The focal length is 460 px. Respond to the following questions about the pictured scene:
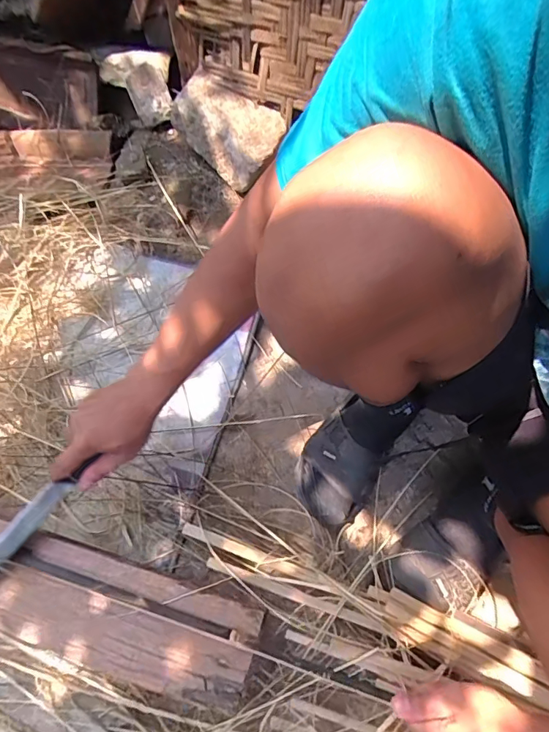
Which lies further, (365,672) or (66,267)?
(66,267)

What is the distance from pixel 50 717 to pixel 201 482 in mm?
321

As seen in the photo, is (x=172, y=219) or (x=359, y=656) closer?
(x=359, y=656)

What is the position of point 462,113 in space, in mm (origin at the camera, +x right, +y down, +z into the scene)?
(91, -122, 221)

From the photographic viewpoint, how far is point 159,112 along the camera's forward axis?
0.96m

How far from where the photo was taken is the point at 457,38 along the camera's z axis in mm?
202

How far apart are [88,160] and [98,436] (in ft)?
2.21

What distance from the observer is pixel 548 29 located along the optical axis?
0.19m

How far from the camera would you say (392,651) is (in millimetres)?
525

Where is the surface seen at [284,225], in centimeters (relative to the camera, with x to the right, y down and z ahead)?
(0.5, -7.0, 22.8)

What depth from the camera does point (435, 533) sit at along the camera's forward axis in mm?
567

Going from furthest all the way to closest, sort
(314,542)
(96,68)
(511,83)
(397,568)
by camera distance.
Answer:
(96,68)
(314,542)
(397,568)
(511,83)

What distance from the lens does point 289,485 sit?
26.06 inches

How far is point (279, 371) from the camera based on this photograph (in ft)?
2.38

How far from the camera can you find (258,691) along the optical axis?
21.40 inches

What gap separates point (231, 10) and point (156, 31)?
29.2 cm

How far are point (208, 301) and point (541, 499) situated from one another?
33.1 cm

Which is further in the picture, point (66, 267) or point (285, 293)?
point (66, 267)

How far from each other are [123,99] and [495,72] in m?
0.99

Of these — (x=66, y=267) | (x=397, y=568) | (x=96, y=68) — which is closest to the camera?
(x=397, y=568)

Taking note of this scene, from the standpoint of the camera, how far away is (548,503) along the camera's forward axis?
338 mm

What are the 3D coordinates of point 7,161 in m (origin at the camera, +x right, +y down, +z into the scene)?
(-0.548, -0.420, 0.946)

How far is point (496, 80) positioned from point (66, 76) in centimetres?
104.5
